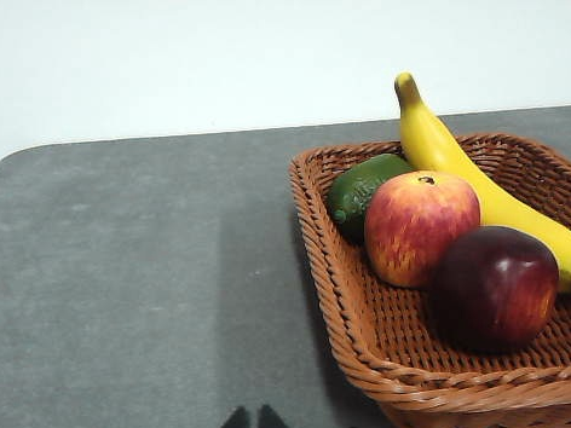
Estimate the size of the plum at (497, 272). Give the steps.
Actual size ≈ 6.6 cm
Endpoints: (475, 350), (510, 227)
Size in the image = √((510 - 475)² + (350 - 227)²) = 128 px
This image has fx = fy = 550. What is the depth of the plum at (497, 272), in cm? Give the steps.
Distance from the camera = focal length × actual size / size in the image = 550 × 6.6 / 128 = 28.4 cm
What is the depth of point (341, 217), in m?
0.39
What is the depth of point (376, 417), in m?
0.28
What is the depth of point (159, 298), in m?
0.38
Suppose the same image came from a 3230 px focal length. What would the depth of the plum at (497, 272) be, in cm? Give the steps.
Distance from the camera = focal length × actual size / size in the image = 3230 × 6.6 / 128 = 166.5 cm
